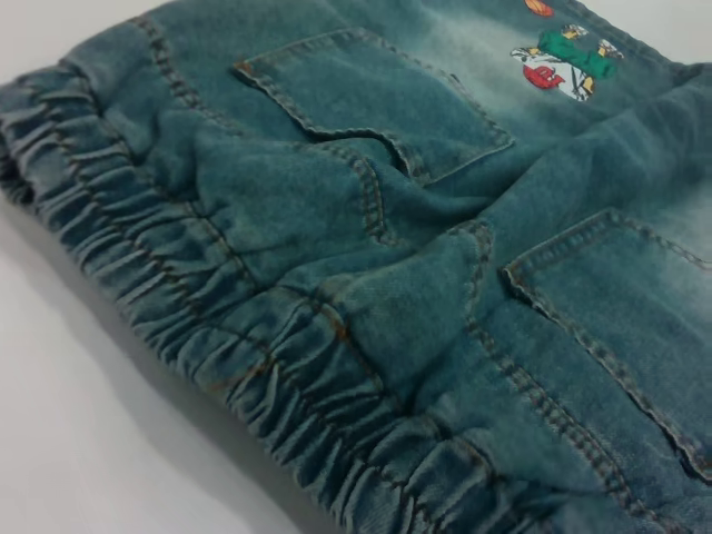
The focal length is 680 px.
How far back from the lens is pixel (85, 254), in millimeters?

230mm.

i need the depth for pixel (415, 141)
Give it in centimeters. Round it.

32cm.

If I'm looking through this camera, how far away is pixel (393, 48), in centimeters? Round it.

40cm.

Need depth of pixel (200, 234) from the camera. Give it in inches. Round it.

10in.

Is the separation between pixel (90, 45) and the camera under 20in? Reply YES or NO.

YES.

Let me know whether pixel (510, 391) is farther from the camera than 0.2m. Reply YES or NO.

YES.

